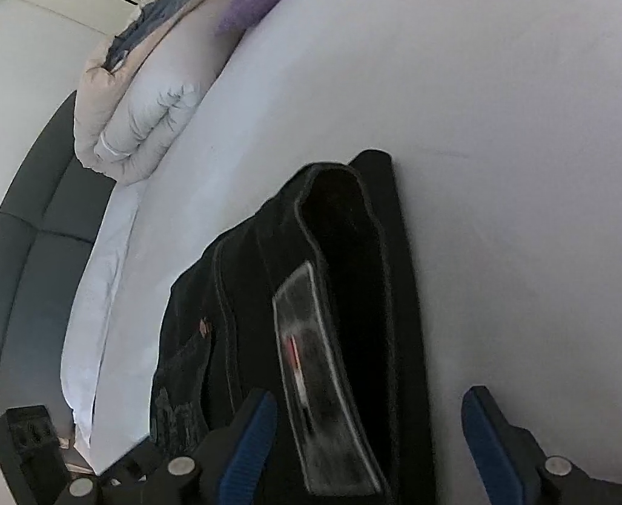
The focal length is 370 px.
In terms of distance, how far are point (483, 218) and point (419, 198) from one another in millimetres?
40

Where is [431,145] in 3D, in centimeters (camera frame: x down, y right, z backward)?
(-5.8, 6.2, -18.4)

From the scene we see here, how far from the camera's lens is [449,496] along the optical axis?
0.107m

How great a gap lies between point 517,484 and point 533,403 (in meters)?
0.048

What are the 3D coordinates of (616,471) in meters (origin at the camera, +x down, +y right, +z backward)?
(0.062, 0.087, -0.065)

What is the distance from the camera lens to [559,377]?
0.094 metres

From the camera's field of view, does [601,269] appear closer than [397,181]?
Yes

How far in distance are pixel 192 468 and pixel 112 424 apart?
2.362 ft

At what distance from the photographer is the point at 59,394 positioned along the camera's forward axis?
116.0 centimetres

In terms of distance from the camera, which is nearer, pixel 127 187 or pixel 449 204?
pixel 449 204

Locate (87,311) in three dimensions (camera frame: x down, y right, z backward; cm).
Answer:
(17.8, -78.9, -111.6)

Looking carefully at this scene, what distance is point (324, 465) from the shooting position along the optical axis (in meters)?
0.118

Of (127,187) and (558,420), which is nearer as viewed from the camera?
(558,420)

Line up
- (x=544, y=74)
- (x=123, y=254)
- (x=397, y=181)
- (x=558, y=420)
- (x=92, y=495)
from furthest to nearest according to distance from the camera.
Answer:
(x=123, y=254) > (x=397, y=181) > (x=544, y=74) > (x=558, y=420) > (x=92, y=495)

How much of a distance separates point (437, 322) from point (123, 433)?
0.601m

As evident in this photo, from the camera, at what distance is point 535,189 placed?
0.126 m

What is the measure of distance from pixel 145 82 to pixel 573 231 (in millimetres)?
1134

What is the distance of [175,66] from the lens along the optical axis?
928 millimetres

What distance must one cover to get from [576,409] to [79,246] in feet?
5.868

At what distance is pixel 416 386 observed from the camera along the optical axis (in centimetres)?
12.7

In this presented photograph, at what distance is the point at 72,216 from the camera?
148.4 centimetres

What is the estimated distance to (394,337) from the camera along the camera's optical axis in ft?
0.443

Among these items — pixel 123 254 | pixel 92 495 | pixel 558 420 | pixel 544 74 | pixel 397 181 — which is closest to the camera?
pixel 92 495
